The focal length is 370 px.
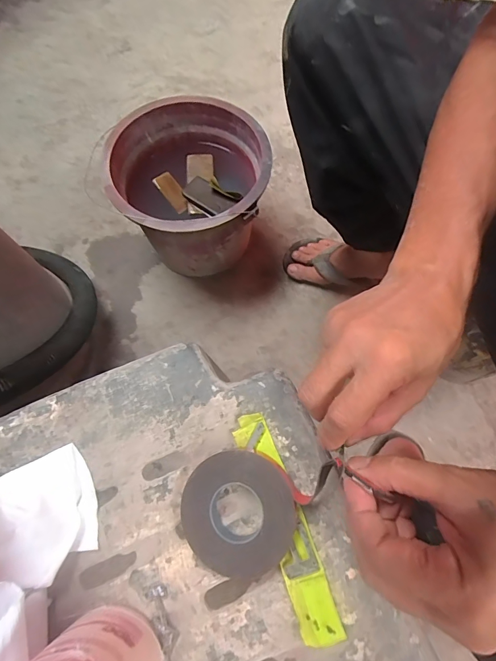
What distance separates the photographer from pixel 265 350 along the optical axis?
71.8 centimetres

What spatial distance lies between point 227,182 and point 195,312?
9.95 inches

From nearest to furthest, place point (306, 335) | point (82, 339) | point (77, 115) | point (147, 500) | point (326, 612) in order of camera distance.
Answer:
point (326, 612) < point (147, 500) < point (82, 339) < point (306, 335) < point (77, 115)

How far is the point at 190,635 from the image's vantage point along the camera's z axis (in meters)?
0.26

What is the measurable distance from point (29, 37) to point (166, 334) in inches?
34.87

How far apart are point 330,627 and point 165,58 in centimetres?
114.5

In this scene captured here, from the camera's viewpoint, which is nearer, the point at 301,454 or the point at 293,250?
the point at 301,454

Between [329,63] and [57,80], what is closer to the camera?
[329,63]

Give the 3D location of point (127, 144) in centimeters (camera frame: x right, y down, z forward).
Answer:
(-20.9, -32.2, 64.3)

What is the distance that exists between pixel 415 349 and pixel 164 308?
1.957 feet

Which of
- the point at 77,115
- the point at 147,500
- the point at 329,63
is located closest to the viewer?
the point at 147,500

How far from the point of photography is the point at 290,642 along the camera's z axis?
25.3 cm

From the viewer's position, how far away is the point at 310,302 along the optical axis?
0.75 metres

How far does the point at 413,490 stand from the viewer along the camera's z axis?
214 mm

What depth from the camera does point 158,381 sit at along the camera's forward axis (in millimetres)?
299

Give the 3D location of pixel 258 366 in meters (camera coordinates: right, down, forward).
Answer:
(0.020, 0.069, 0.714)

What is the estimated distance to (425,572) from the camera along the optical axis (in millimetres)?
178

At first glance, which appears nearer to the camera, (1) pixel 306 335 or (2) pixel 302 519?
(2) pixel 302 519

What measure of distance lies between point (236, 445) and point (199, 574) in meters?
0.10

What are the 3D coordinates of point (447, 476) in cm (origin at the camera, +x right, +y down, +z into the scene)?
(11.2, 8.1, 20.8)

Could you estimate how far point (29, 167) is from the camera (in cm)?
84.2

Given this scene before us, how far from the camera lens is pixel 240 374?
705 millimetres

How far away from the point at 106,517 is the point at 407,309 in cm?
27.0
